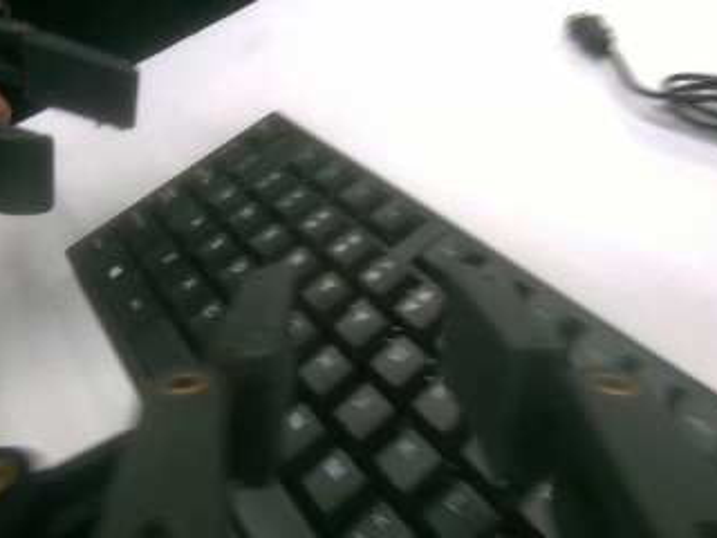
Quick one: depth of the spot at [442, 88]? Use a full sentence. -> The distance from the camera to the spot at [442, 88] is 27.0 cm.
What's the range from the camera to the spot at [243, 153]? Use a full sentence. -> From where the picture was taken, the spot at [243, 153] is about 23.0 cm away.
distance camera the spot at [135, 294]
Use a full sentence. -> As far as I can tell, the spot at [135, 294] is 18.7 cm from the camera.
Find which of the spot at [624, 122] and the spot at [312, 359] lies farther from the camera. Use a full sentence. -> Of the spot at [624, 122] and the spot at [312, 359], the one with the larger depth is the spot at [624, 122].
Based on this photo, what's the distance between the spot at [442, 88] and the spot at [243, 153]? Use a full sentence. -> The vector from the spot at [442, 88] to the spot at [243, 153] has a length of 11.7 cm.
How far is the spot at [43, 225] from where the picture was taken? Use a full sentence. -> From where the picture was taken, the spot at [43, 225] is about 25.0 cm away.
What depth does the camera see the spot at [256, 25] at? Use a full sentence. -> Looking through the camera, the spot at [256, 25] is about 35.1 cm away.
